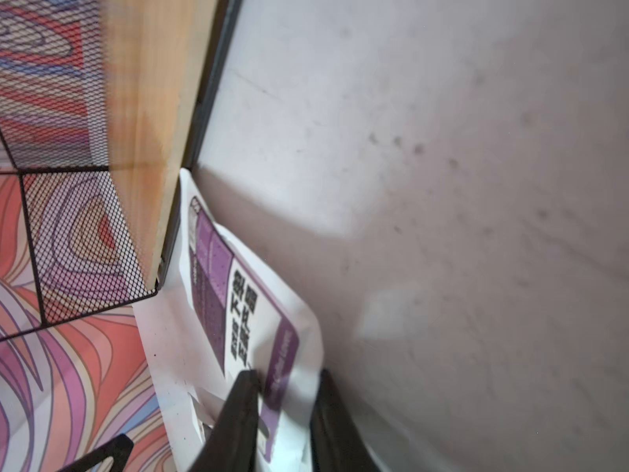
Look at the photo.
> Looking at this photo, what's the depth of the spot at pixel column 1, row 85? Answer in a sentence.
The distance between the camera and the spot at pixel column 1, row 85 comes out to 403 millimeters.
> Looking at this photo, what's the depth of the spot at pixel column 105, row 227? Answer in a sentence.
The distance between the camera and the spot at pixel column 105, row 227 comes out to 590 millimeters.
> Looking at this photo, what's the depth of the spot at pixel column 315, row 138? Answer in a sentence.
The distance between the camera and the spot at pixel column 315, row 138 comes out to 80 millimeters.
